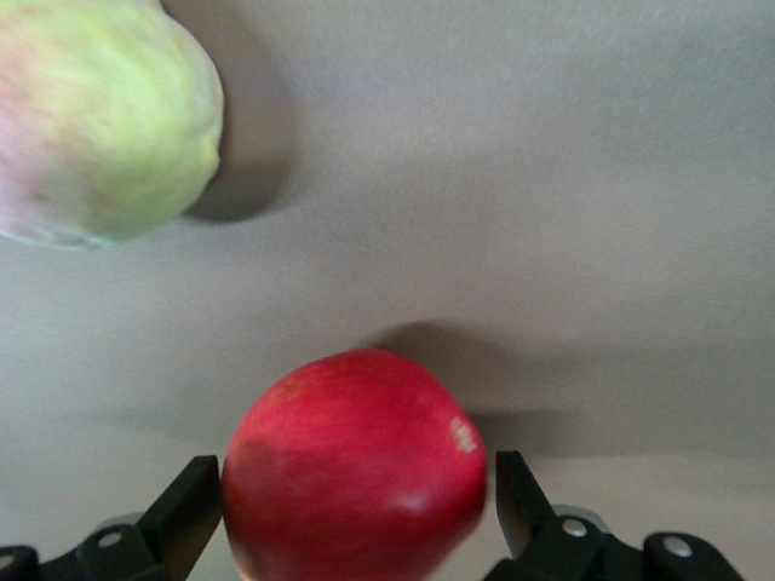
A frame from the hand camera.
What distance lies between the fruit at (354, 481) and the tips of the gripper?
2.2 inches

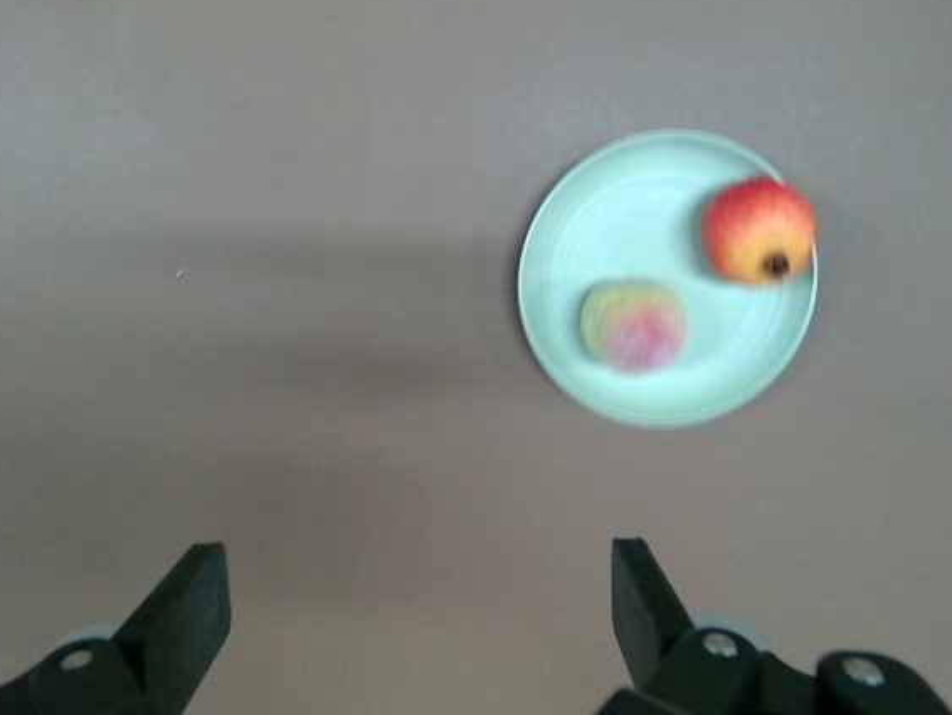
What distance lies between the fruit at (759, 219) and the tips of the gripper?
14.3 inches

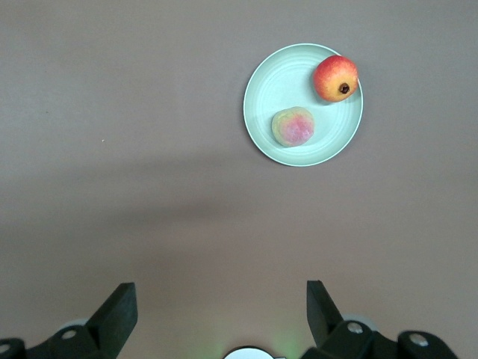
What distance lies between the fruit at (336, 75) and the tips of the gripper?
16.9 inches

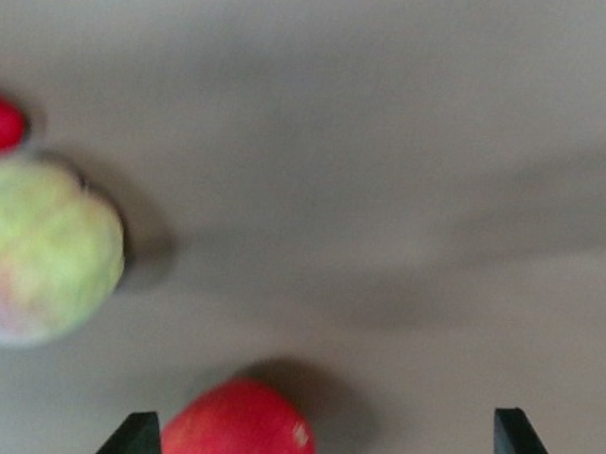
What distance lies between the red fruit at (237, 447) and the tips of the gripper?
4.0 inches

